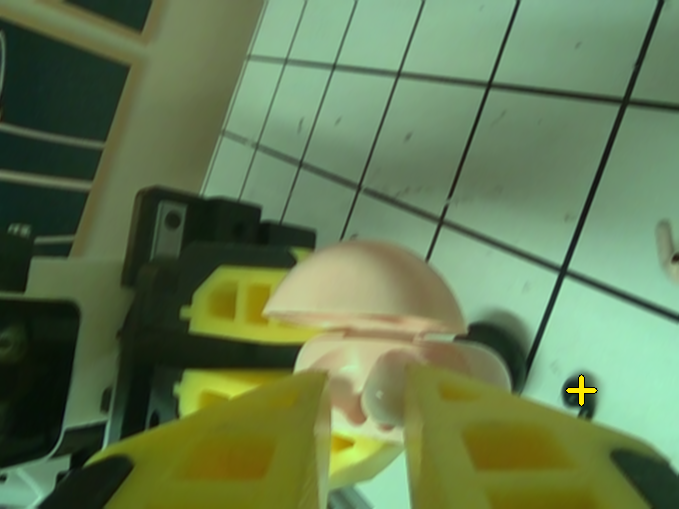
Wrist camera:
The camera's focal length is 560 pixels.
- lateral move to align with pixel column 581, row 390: Right: 11.5 cm
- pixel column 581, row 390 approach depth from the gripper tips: 14.2 cm
